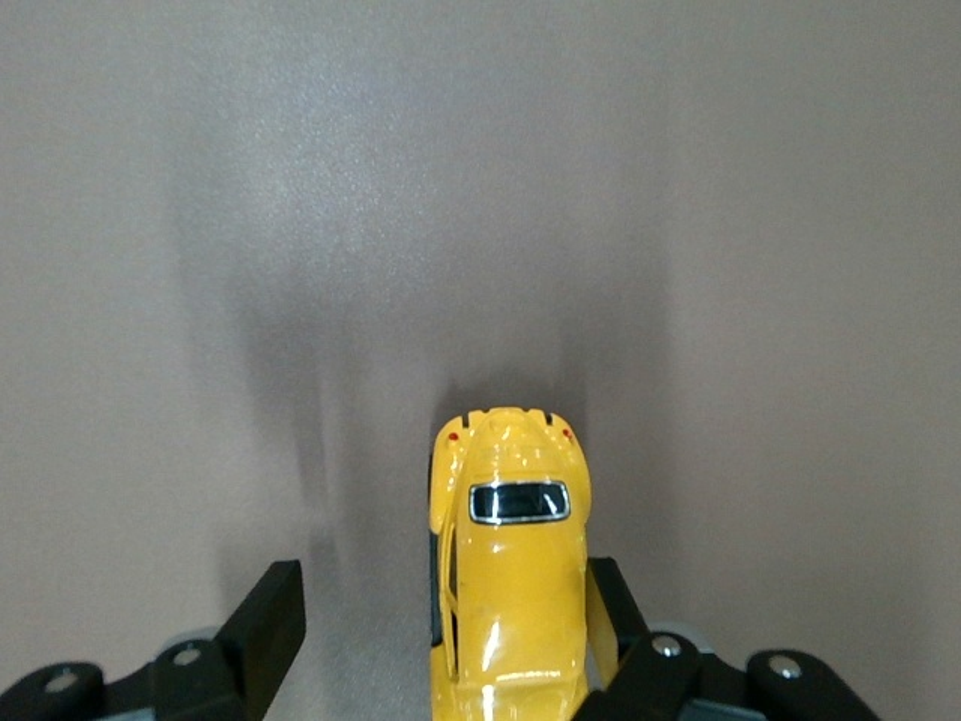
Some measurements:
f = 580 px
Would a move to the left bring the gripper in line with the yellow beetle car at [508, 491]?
No
